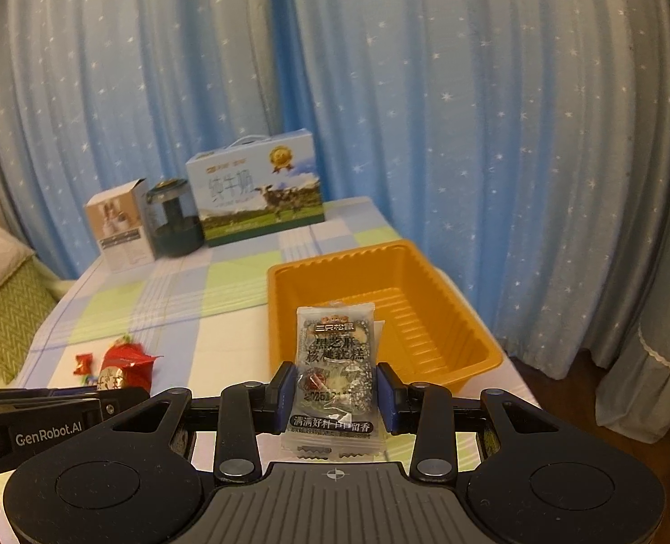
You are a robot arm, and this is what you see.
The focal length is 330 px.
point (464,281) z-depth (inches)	40.1
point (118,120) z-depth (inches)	33.9
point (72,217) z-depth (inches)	43.0
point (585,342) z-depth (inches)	44.6
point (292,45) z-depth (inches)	29.1
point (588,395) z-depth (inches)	39.6
